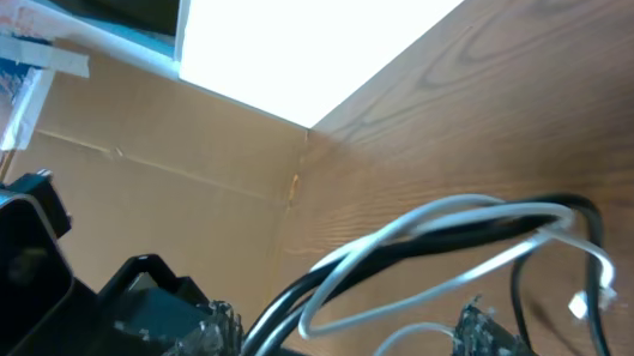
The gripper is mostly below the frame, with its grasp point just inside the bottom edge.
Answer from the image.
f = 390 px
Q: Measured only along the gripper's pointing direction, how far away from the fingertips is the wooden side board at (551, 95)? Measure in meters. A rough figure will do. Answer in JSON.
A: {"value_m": 0.29}
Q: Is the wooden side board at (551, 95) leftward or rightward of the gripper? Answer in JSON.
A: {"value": "right"}
